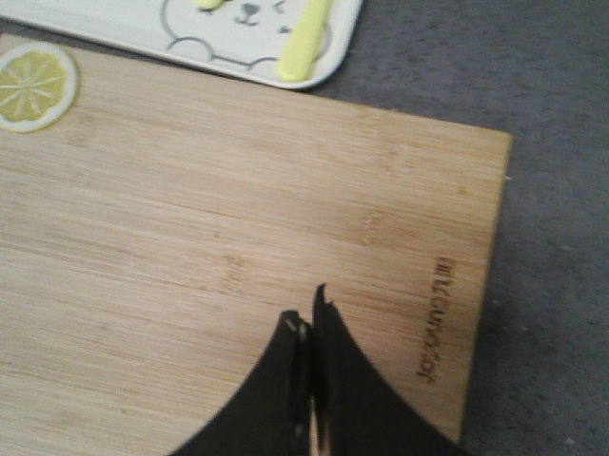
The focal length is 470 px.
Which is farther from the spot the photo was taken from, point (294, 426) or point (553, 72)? Point (553, 72).
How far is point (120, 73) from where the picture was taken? 29.1 cm.
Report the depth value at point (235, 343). 26.0 cm.
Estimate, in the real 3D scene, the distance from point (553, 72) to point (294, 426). 32.2 cm.
